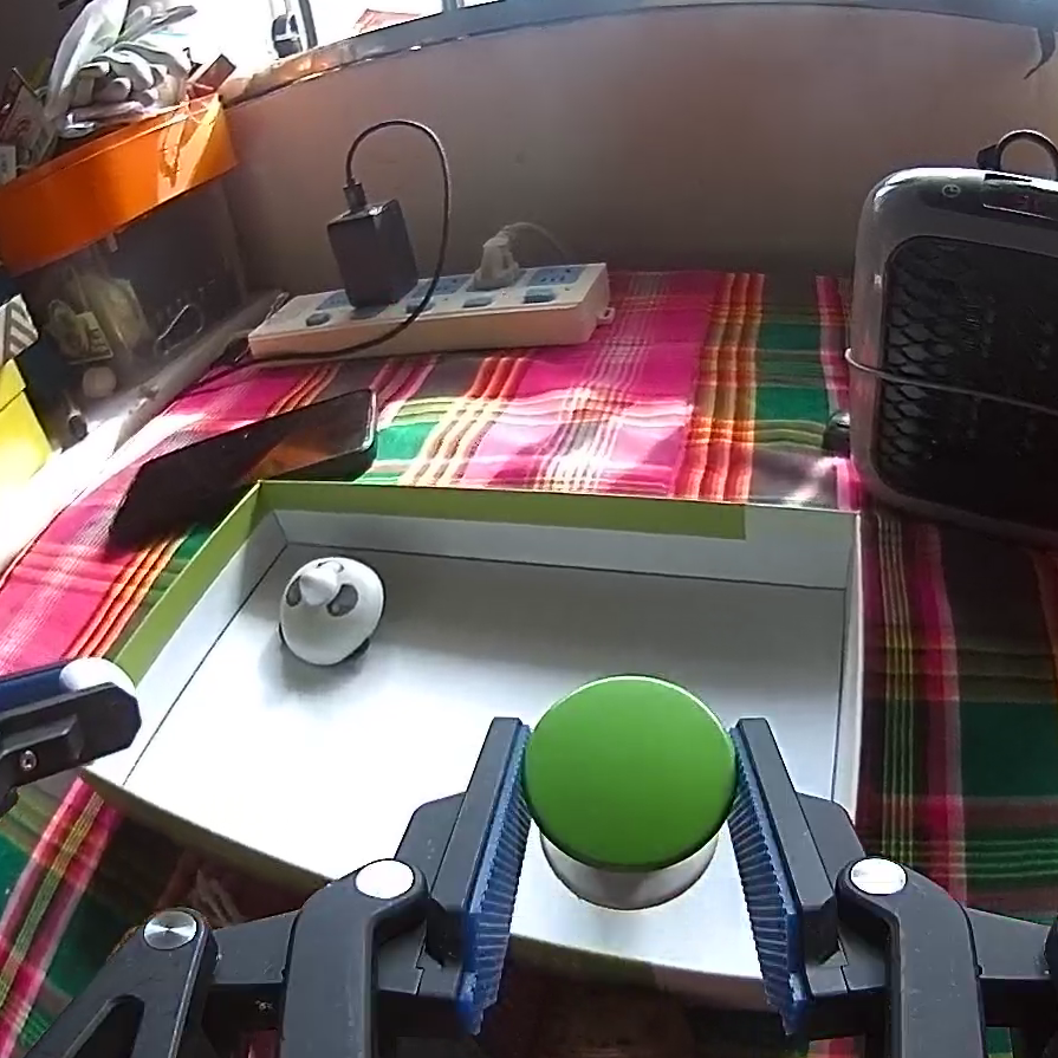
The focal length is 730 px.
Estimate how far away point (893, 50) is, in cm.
38.3
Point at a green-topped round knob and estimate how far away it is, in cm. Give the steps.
Location: (629, 768)
Edge pixels: (536, 822), (733, 756)
Size in pixels = sqrt((733 - 536)**2 + (822 - 756)**2) = 208 px
True size ~ 3.1 cm
Depth = focal length * true size / size in pixels = 730 * 3.1 / 208 = 10.9 cm
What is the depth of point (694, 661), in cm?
22.9
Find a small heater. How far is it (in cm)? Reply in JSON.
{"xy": [1017, 310], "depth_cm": 19.6}
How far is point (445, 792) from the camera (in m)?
0.204
